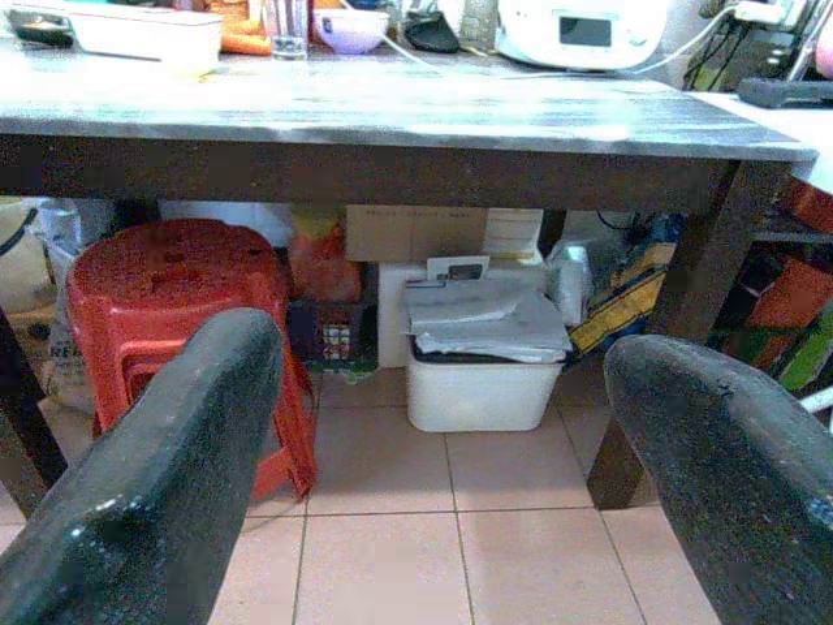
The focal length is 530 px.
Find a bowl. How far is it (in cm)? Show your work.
Position in the image: (352, 31)
Edge pixels: (316, 31), (384, 31)
Size in the image = 384 - 316 = 68 px
True size: about 11.9 cm
Distance = focal length * true size / size in the image = 530 * 11.9 / 68 = 92.8 cm
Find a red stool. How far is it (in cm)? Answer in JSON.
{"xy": [146, 287], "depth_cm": 73.6}
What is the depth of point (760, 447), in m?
0.066
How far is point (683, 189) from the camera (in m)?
0.630
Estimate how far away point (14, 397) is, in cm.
77.9
